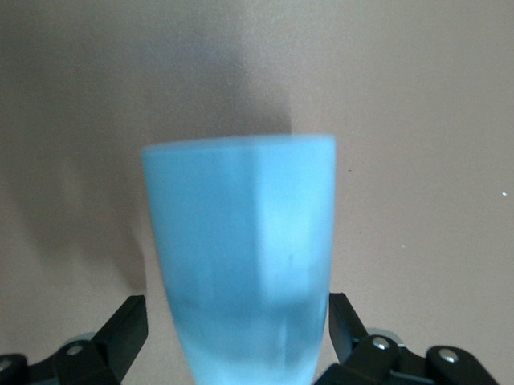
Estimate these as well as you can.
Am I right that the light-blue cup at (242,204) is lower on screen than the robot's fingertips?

no

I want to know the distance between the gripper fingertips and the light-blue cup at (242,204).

3.0 inches

